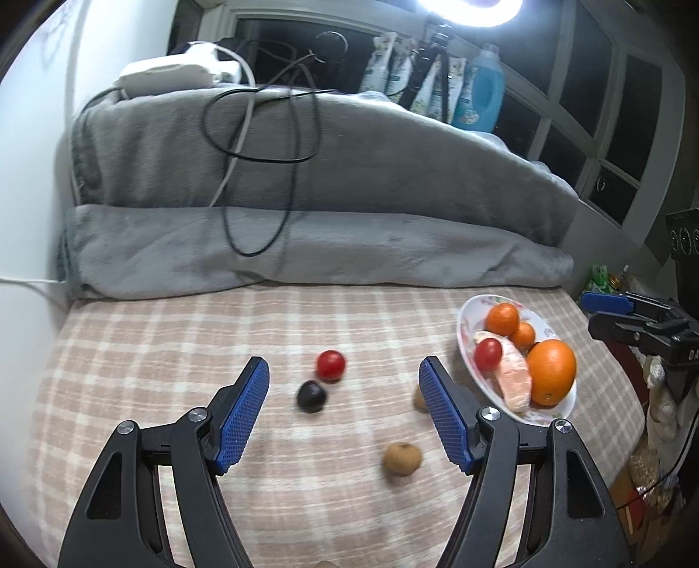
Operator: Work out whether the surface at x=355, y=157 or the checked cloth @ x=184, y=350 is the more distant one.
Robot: surface at x=355, y=157
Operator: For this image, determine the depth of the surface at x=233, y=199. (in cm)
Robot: 27.2
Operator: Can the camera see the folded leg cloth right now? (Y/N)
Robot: N.
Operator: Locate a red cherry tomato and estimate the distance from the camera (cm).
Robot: x=331, y=365, 21.2 cm
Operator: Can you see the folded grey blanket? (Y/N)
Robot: Y.
